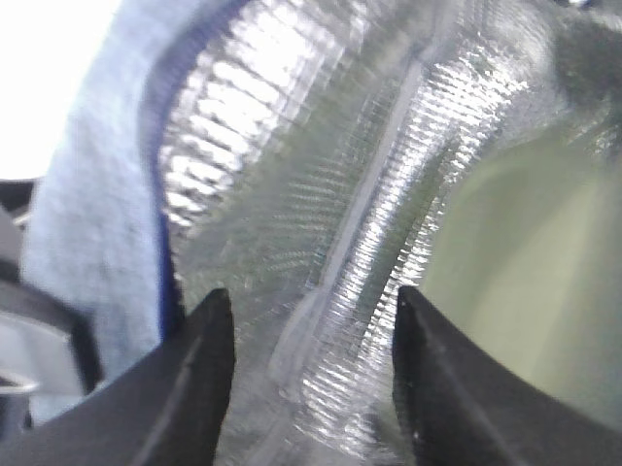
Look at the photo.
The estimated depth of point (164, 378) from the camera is 0.08m.
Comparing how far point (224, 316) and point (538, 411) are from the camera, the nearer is point (538, 411).
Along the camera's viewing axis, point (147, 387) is 0.07m out.
